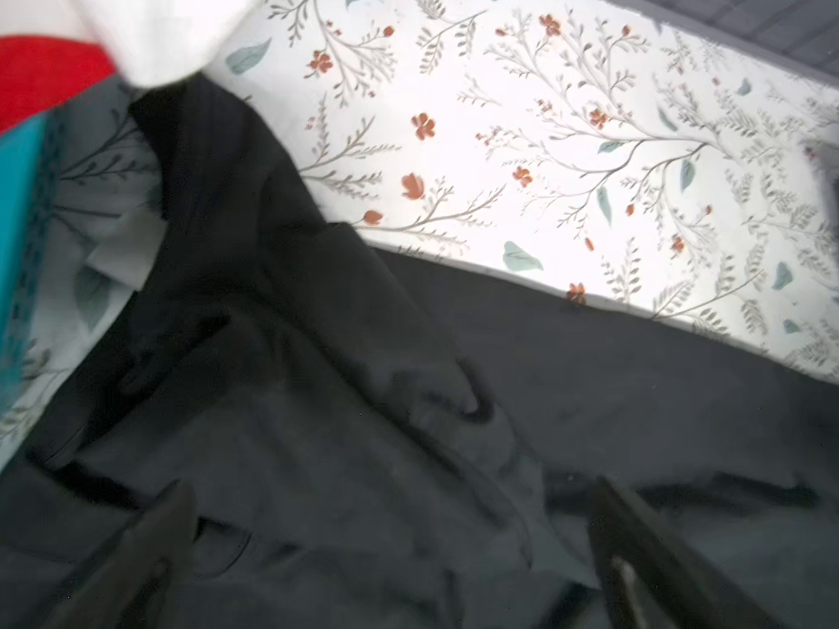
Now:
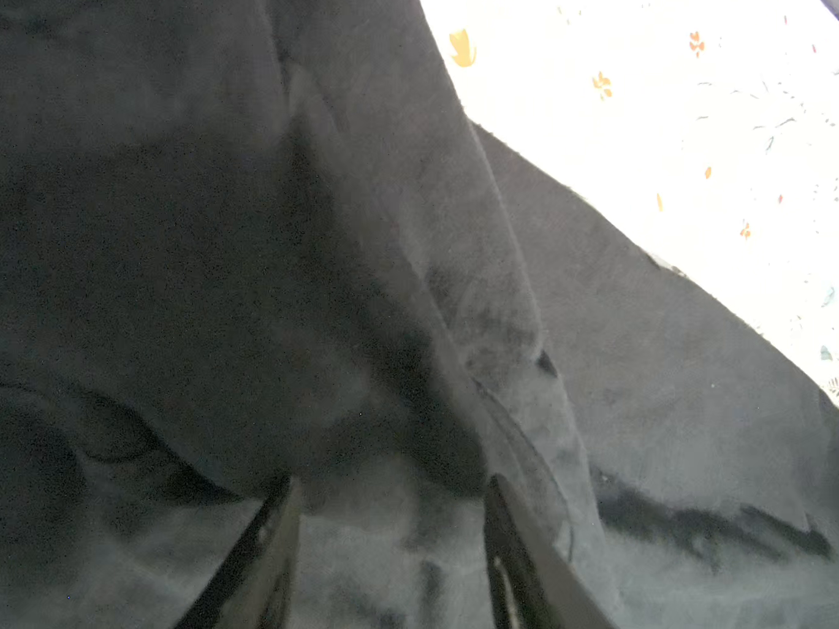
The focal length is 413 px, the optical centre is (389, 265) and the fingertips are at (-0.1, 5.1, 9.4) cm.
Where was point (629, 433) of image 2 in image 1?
[587, 438]
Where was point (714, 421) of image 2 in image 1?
[666, 413]
